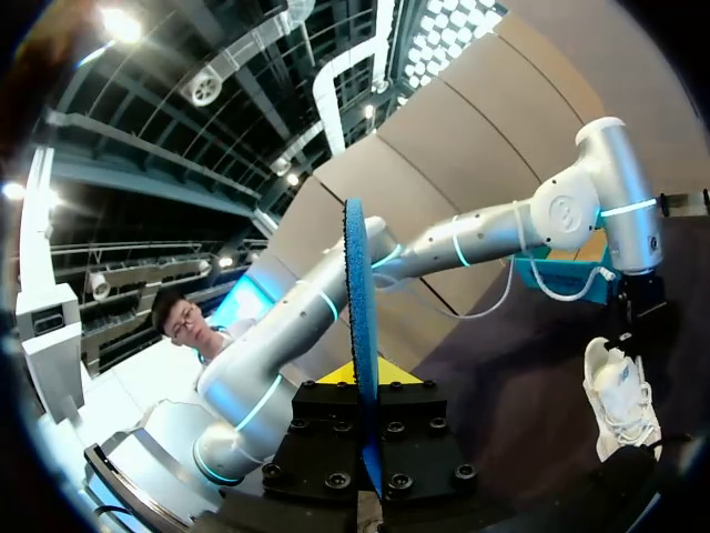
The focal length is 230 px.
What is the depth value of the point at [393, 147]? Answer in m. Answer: 1.783 m
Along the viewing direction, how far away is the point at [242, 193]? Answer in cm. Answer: 649.0 cm
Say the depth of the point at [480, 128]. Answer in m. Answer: 1.527 m
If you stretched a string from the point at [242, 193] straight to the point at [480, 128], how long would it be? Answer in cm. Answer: 724.6 cm
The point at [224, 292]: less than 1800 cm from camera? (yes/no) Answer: yes
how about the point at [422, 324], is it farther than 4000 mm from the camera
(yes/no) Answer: no
